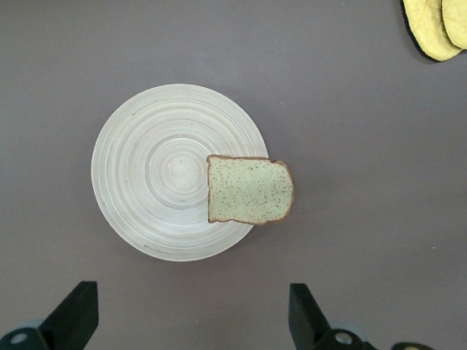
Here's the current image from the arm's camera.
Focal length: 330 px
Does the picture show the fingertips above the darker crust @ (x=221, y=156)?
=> No.
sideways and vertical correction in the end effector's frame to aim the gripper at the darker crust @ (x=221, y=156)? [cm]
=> Move the gripper 2.0 centimeters to the right and 4.5 centimeters up.
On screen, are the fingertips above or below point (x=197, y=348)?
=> In the image, the fingertips are above point (x=197, y=348).
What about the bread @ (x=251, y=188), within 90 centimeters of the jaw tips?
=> Yes.
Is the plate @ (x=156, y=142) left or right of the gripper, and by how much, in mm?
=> Looks like 93 millimeters to the left.
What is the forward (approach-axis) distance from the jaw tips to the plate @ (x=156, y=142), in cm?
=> 40.5 centimeters in the pointing direction.
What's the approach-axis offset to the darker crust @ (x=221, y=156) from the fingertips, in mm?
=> Still 387 millimeters.
